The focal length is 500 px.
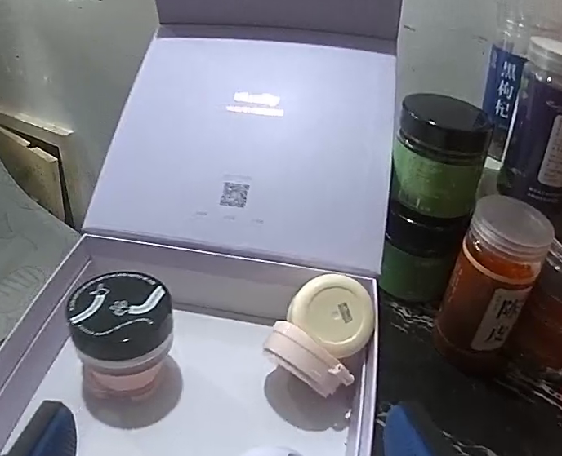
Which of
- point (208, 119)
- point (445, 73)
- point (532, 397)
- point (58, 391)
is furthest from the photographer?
point (445, 73)

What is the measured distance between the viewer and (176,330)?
0.369 m

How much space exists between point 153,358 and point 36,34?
2.513 ft

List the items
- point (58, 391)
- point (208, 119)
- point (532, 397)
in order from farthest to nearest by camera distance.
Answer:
1. point (208, 119)
2. point (532, 397)
3. point (58, 391)

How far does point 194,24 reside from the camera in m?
0.454

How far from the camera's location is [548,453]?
0.298 m

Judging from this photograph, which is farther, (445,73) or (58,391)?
(445,73)

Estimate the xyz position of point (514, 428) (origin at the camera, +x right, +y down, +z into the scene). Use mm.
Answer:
(173, 141, 317)

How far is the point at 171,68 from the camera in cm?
43.1

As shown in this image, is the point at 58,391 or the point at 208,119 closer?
the point at 58,391

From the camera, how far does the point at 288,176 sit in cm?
37.8

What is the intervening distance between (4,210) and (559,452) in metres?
0.933

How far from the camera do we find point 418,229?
0.378 meters

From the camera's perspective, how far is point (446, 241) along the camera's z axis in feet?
1.246

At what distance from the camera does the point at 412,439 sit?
89 mm

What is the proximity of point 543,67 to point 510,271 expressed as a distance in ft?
0.459

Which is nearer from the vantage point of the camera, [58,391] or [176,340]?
[58,391]

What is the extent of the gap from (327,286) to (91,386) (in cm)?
17.1

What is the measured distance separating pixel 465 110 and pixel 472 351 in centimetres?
18.2

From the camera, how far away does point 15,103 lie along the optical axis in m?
0.944

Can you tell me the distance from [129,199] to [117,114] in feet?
1.478

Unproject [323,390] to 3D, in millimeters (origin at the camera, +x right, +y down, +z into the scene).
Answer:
(28, 99, 297)

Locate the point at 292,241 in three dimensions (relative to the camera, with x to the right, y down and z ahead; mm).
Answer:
(8, 10, 358)
